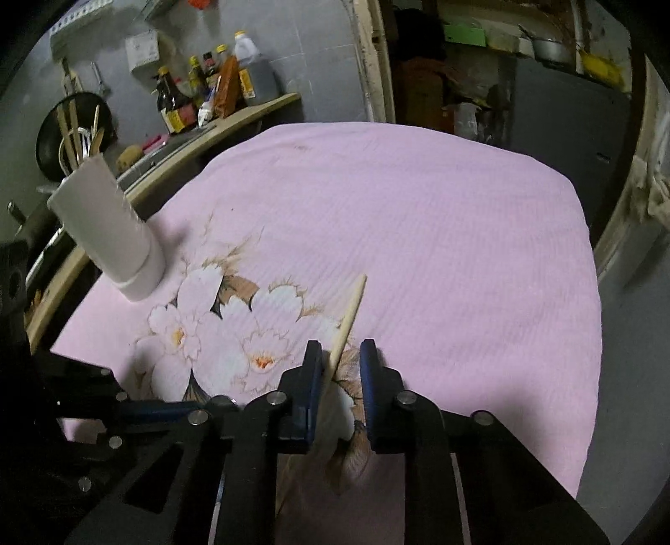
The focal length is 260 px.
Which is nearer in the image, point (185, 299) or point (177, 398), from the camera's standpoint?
point (177, 398)

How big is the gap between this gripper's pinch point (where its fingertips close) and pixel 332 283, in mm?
43

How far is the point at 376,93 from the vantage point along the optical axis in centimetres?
50.6

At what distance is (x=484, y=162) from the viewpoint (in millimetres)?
208

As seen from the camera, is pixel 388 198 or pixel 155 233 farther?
pixel 155 233

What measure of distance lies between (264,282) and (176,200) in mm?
214

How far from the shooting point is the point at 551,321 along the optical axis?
0.110m

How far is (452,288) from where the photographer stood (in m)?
0.136

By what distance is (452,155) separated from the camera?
0.218 metres

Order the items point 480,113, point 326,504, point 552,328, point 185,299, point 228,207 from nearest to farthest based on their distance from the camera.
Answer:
1. point 326,504
2. point 552,328
3. point 185,299
4. point 228,207
5. point 480,113

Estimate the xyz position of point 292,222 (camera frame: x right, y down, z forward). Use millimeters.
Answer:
(-34, -46, 192)

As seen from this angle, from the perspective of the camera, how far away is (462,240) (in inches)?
6.10

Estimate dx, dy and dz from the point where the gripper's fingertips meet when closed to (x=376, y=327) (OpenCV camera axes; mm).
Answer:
(19, -14, 2)

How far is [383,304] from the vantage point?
13.9cm

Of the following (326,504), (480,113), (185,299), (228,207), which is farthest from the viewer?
(480,113)

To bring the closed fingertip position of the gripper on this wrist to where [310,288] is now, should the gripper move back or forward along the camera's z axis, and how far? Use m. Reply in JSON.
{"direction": "forward", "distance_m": 0.023}

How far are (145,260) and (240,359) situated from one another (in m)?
0.142

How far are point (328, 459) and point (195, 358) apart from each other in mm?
97

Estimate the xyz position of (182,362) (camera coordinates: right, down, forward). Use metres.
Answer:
(-0.096, 0.049, 0.134)

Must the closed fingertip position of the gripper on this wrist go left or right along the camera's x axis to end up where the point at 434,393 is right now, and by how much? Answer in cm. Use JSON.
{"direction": "right", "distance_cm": 4.4}

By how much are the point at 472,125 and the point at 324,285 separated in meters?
1.466

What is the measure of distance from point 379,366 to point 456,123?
1.495m

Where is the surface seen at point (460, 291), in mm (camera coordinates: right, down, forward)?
(70, 5, 134)

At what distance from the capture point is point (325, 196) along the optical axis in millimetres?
204

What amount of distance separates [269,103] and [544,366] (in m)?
0.749

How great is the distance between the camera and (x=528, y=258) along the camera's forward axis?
0.452ft

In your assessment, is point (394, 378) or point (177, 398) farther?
point (177, 398)
